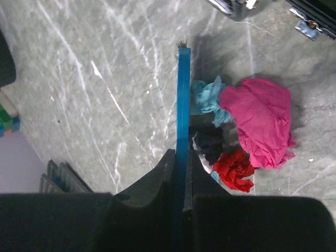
What distance is the spot at (222, 124) from the camera at?
1) 216 millimetres
2) 119 millimetres
1)
depth of the spot at (102, 68)
1) 166 millimetres
2) 541 millimetres
3) 300 millimetres
3)
How far away does the spot at (269, 29) sit from the point where this was shot?
1) 153 millimetres
2) 620 millimetres
3) 308 millimetres
1)
Camera-to-spot at (72, 164) range?
1) 831 millimetres
2) 548 millimetres
3) 239 millimetres
4) 362 millimetres
2)
which one closer to camera, the spot at (237, 35) or the spot at (309, 23)?
1) the spot at (309, 23)
2) the spot at (237, 35)
1)
